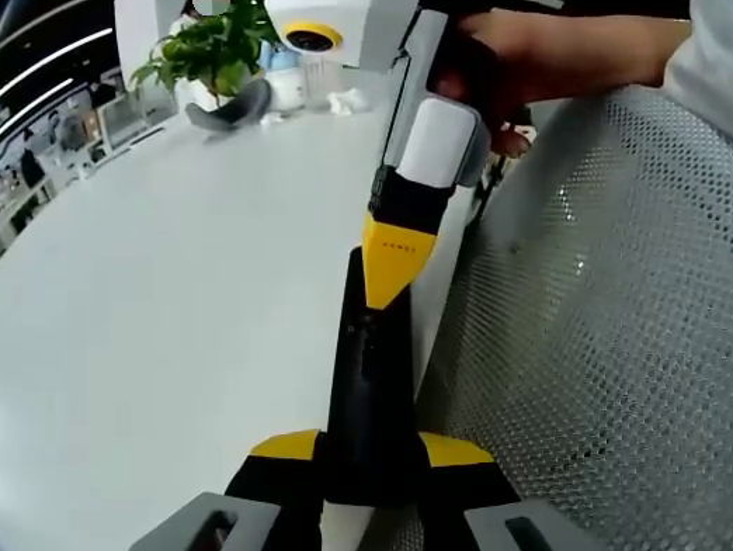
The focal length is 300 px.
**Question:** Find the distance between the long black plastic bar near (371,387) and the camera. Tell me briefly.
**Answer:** 0.118 meters from the camera.

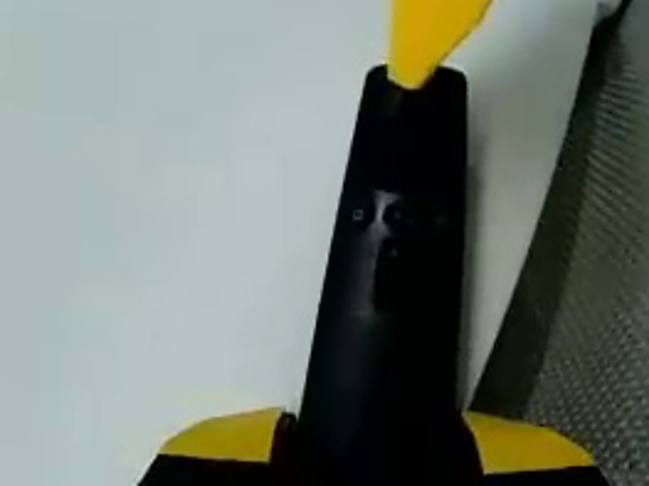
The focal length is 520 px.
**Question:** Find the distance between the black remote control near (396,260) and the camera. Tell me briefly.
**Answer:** 0.133 meters from the camera.

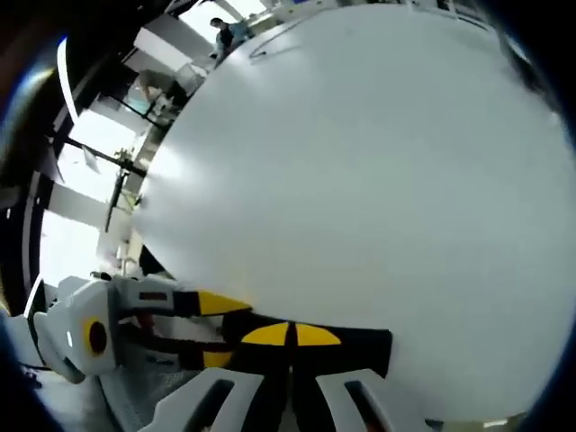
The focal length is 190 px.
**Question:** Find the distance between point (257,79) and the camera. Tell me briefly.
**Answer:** 0.317 meters from the camera.

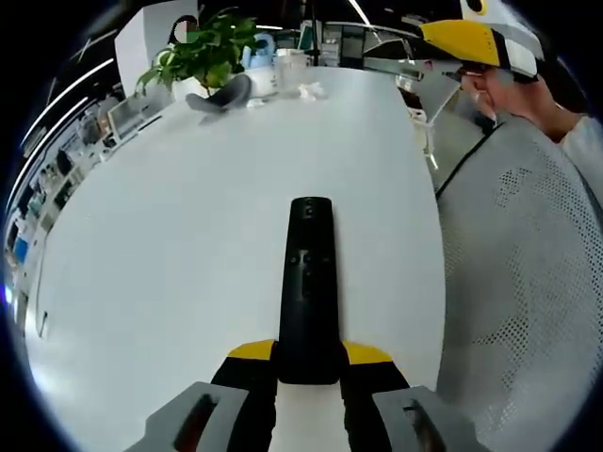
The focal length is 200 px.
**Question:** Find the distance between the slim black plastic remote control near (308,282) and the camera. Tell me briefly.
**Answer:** 0.120 meters from the camera.

